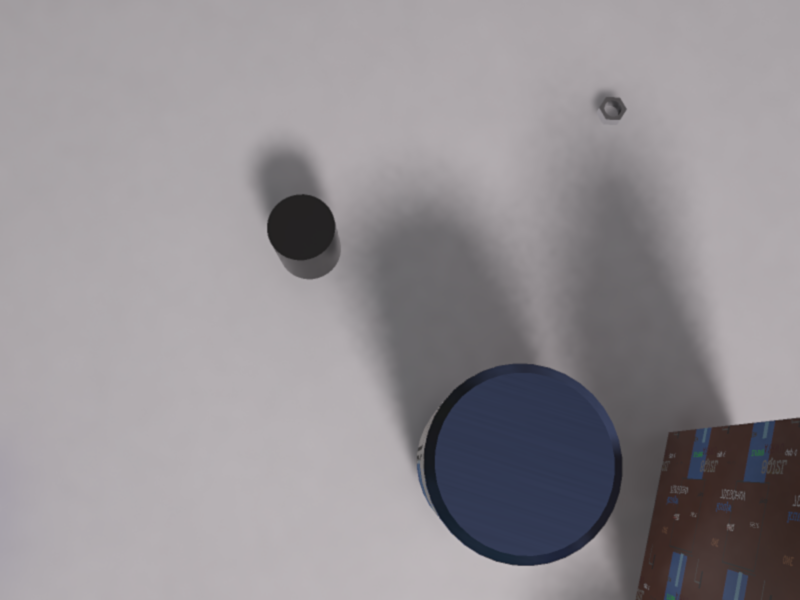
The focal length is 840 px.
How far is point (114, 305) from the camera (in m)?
0.431
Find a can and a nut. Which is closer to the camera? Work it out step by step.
Can: at (521, 464), depth ≈ 30.9 cm
Nut: at (615, 104), depth ≈ 45.0 cm
Comparison: 30.9 < 45.0
Closer: can
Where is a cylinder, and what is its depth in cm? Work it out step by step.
Location: (304, 236)
Opposite edges: (273, 247), (335, 226)
Span in the image = √((335 - 273)² + (247 - 226)²) = 65 px
True span ≈ 3.0 cm
Distance from the camera = focal length · true span / span in the image = 840 · 3.0 / 65 = 38.8 cm
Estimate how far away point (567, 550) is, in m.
0.305
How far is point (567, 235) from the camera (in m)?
0.439
